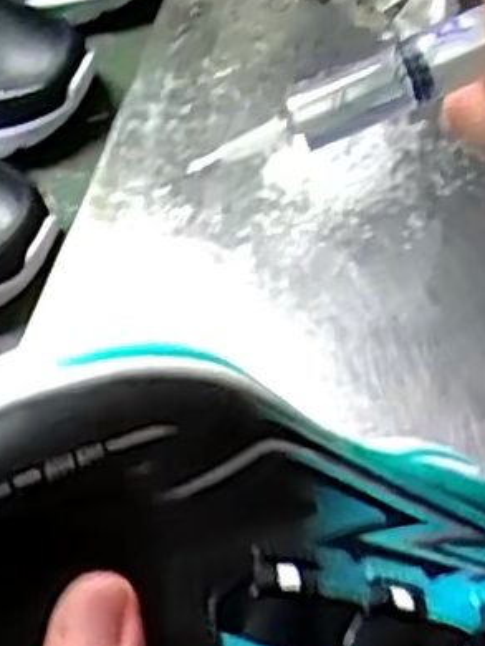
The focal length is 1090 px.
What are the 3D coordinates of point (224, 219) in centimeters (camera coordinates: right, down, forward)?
(-0.8, -4.8, 50.5)

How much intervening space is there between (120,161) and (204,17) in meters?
0.098

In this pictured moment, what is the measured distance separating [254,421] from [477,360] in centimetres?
20.6

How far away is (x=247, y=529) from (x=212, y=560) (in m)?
0.013

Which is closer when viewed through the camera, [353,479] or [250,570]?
[250,570]

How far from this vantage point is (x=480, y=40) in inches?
10.29

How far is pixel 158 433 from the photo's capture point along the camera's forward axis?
0.254 meters

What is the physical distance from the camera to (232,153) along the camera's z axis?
0.525m

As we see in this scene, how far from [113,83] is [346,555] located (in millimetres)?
404

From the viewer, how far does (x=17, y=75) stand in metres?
0.546

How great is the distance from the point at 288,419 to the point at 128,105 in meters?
0.288

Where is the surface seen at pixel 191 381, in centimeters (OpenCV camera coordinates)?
(-1.3, 1.5, 27.3)

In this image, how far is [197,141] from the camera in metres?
0.529

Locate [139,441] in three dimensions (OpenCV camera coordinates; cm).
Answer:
(-2.4, 2.7, 25.0)

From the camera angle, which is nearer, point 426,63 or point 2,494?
point 2,494

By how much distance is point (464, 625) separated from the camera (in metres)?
0.264

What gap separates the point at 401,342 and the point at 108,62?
0.248 metres

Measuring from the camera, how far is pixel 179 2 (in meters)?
0.580

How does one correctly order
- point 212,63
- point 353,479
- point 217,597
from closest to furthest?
1. point 217,597
2. point 353,479
3. point 212,63

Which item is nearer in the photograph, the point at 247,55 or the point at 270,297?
the point at 270,297

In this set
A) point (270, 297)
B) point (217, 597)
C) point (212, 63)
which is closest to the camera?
point (217, 597)

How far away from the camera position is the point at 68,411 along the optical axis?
9.56 inches

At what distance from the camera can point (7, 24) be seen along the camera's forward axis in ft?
1.819
